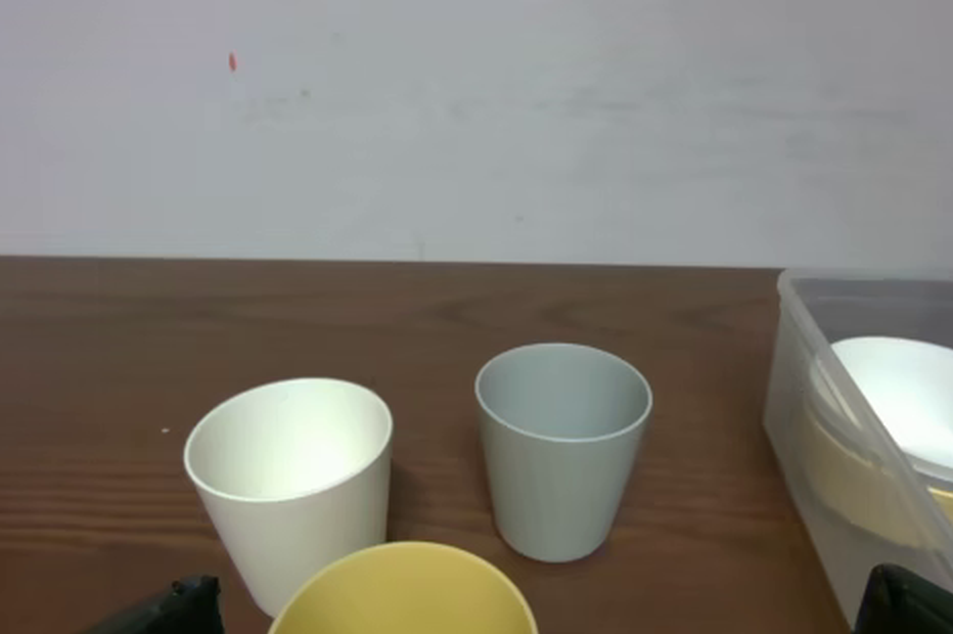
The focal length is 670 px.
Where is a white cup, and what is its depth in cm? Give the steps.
Position in the image: (561, 391)
Opposite edges: (564, 344), (564, 559)
Apparent size = 559 - 344 = 215 px
Real size ≈ 10.1 cm
Depth = focal length × real size / apparent size = 670 × 10.1 / 215 = 31.5 cm
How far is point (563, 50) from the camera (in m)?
0.503
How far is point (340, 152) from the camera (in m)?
0.542
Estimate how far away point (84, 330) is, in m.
0.481
